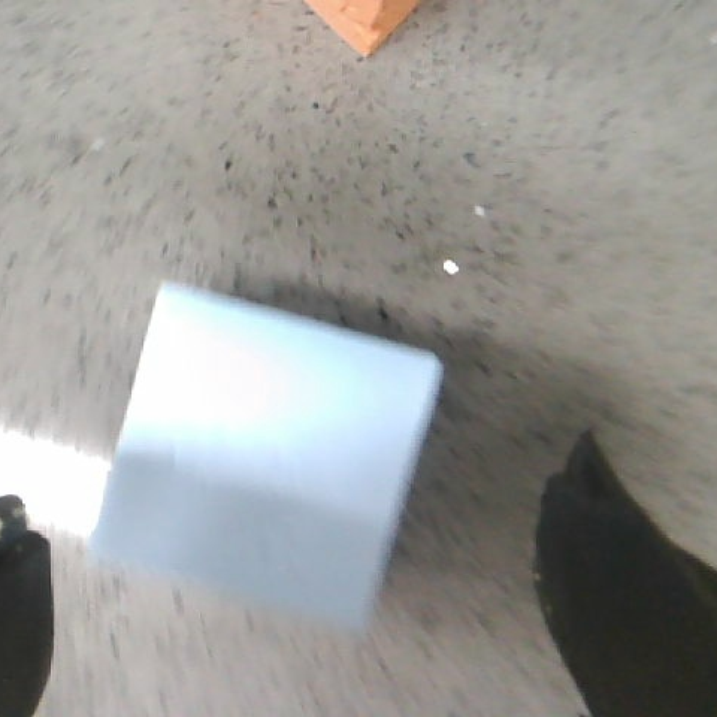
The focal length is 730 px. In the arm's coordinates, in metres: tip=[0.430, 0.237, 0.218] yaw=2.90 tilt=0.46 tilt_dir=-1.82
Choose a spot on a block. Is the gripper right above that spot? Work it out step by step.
Block: at (269, 463)
Going straight down, the gripper lands at: (290, 517)
Error right in the image ≈ -0.004 m
Error up in the image ≈ 0.010 m
Image right, in the arm's axes = (cos(yaw), sin(yaw)) = (cos(2.90), sin(2.90)) = (-0.971, 0.239)
Image up, in the arm's axes = (-sin(yaw), cos(yaw)) = (-0.239, -0.971)
Move = error right * image right + error up * image up = -0.004 * (-0.971, 0.239) + 0.010 * (-0.239, -0.971) = (0.001, -0.011) m
New position = tip + move = (0.430, 0.237) + (0.001, -0.011) = (0.431, 0.226) m
Distance to move = sqrt(0.001^2 + (-0.011)^2) = 0.011 m
Lined up (within 0.02 m)? 0.011 < 0.02, so yes
